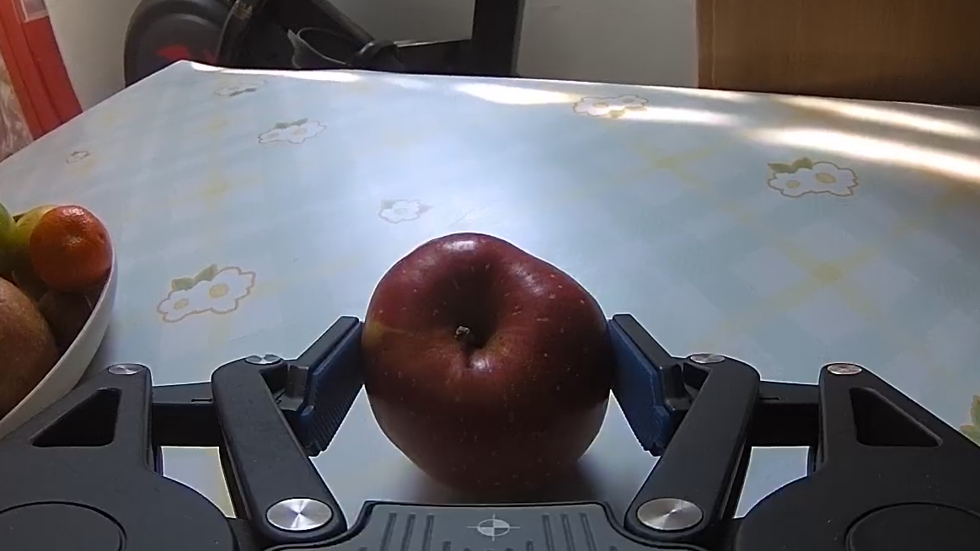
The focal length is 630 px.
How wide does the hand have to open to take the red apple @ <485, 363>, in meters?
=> I'd put it at 0.06 m.
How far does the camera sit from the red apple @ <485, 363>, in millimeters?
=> 119 mm from the camera.
